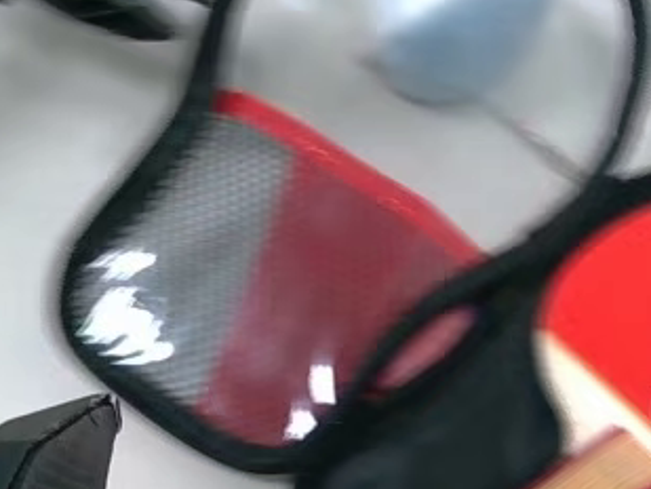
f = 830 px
The estimated depth of the surface at x=68, y=483 from the camera is 3.3in.
The surface at x=38, y=258 has a depth from the camera of 12.6in.
Relative to the camera, the surface at x=357, y=403 sits at a depth of 10.9in.
The surface at x=422, y=450 has a depth from the camera of 10.5in.
By my estimate, the surface at x=475, y=321 is 11.5in from the camera.
